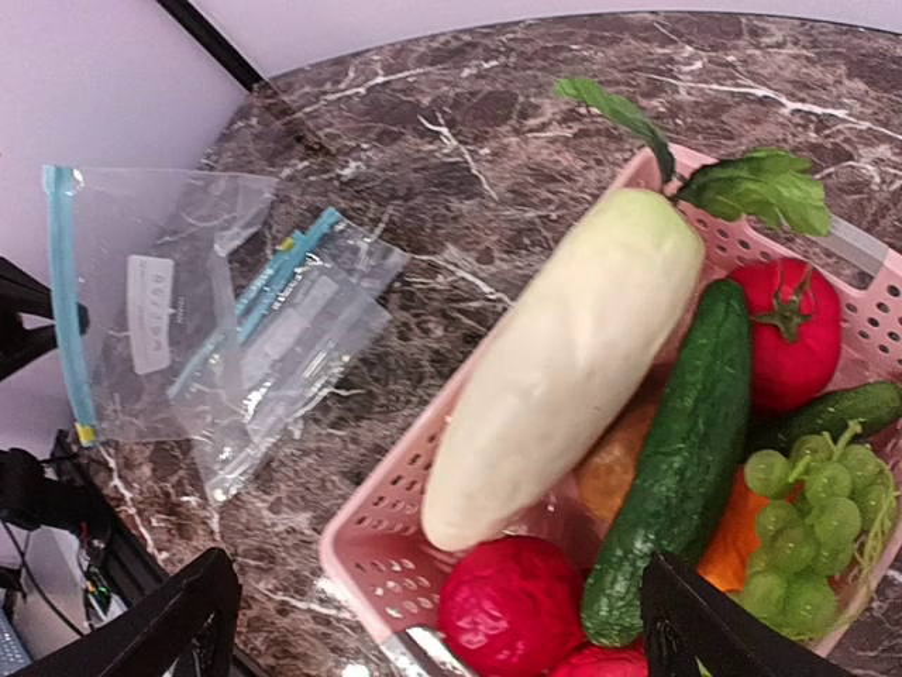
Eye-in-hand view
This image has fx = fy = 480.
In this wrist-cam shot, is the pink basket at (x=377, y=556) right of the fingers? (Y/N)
N
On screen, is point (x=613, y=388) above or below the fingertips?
above
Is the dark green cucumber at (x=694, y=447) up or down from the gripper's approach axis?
down
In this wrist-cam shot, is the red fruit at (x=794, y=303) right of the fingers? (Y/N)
Y
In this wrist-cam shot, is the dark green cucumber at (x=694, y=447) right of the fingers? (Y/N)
Y
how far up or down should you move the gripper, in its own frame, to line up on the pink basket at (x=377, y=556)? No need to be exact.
down: 5 in
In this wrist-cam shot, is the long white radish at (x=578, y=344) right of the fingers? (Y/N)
Y
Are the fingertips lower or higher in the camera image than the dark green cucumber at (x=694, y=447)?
lower
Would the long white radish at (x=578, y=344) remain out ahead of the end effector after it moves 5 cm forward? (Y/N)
Y
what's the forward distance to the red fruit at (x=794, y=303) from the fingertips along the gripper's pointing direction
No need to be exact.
4 in
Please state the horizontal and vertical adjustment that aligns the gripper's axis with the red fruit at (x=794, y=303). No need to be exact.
right: 7 in / up: 1 in
